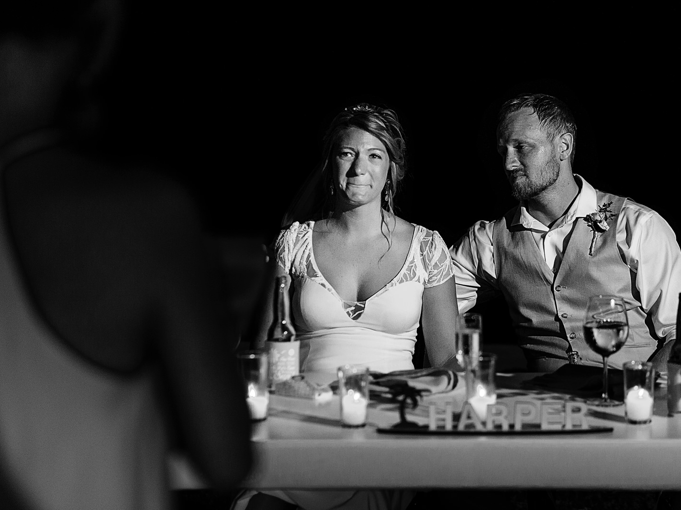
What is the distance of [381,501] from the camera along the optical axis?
6.99 feet

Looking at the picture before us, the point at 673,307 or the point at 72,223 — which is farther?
the point at 673,307

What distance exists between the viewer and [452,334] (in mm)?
2626

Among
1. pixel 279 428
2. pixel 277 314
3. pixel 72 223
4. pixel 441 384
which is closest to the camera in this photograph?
pixel 72 223

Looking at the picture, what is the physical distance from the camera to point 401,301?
8.55 feet

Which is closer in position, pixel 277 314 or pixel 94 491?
pixel 94 491

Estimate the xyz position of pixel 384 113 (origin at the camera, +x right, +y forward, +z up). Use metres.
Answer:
(0.15, 2.76, 0.50)

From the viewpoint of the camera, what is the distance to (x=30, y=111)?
70 cm

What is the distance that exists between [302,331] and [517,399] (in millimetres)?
1052

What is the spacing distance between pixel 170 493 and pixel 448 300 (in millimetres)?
2003

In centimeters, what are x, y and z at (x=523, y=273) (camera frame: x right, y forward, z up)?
(68, 290, -7)

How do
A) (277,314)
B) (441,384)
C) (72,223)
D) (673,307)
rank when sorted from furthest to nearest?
(673,307), (277,314), (441,384), (72,223)

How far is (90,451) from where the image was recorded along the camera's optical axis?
0.71 meters

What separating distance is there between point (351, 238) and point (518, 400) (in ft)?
3.91

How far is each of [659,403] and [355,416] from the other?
0.67 meters

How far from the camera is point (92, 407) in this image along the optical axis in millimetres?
696

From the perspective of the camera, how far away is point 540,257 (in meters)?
2.87

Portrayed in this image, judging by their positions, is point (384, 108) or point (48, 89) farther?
point (384, 108)

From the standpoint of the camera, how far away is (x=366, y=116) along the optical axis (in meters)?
2.72

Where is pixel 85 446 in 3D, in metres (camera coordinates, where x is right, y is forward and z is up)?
(-0.23, 0.71, -0.17)

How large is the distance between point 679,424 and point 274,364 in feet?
2.94

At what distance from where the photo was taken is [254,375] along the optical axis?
5.21ft

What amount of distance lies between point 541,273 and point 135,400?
2.34 m
